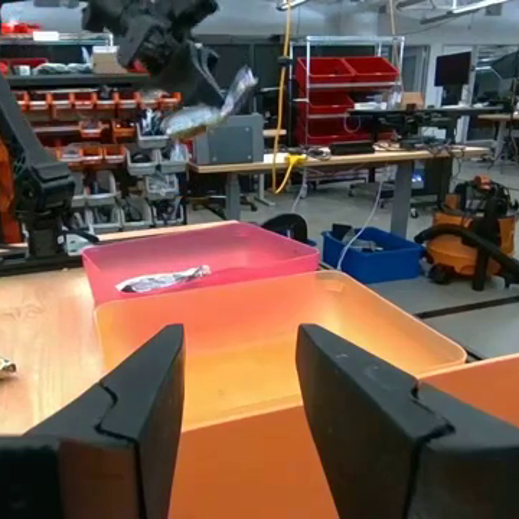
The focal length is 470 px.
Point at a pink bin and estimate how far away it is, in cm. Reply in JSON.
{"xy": [247, 253], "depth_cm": 70.0}
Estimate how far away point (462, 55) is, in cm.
378.5
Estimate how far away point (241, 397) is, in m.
0.404
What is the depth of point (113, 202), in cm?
232.7
